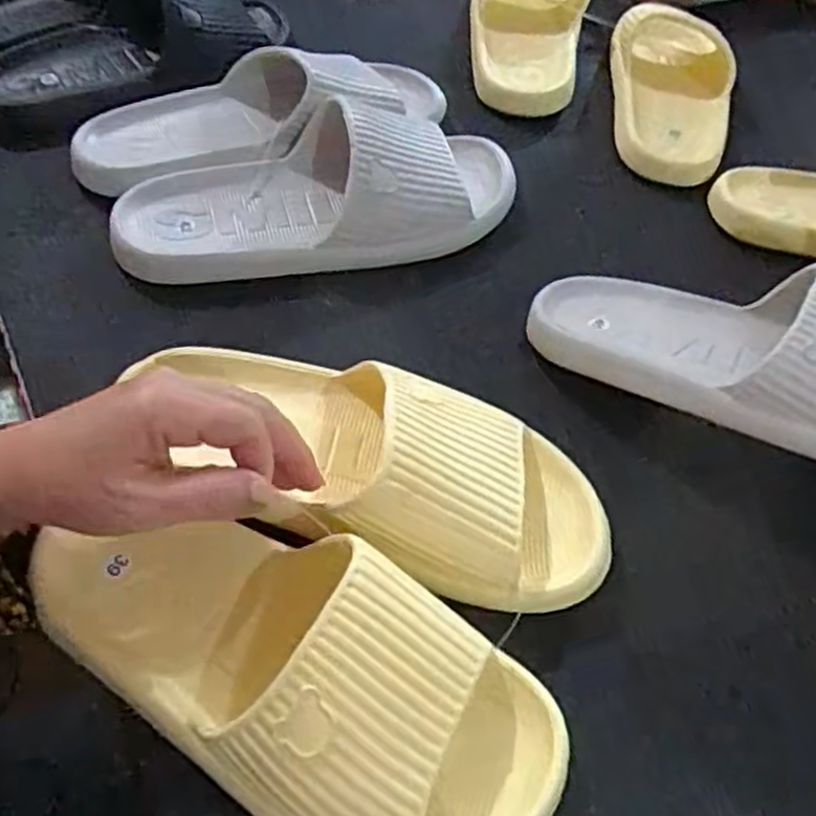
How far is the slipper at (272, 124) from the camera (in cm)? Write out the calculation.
Opposite edges: (71, 167), (434, 83)
True span across the view ≈ 27.8 cm
Apparent span = √((434 - 71)² + (167 - 83)²) = 373 px
Focal length ≈ 780 px
Depth = focal length × true span / apparent span = 780 × 27.8 / 373 = 58.1 cm
